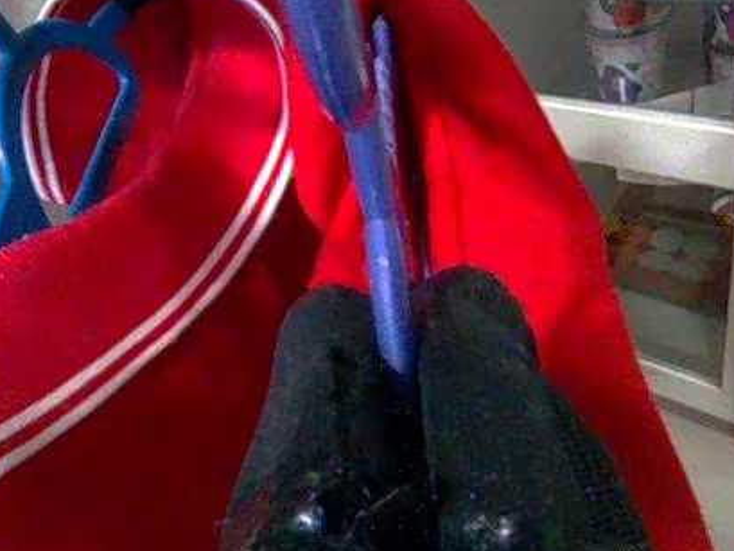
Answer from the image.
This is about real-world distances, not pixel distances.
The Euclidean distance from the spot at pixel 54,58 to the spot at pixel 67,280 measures 84 millimeters.
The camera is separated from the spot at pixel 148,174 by 175 millimeters.
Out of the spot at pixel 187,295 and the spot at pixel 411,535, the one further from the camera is the spot at pixel 187,295.
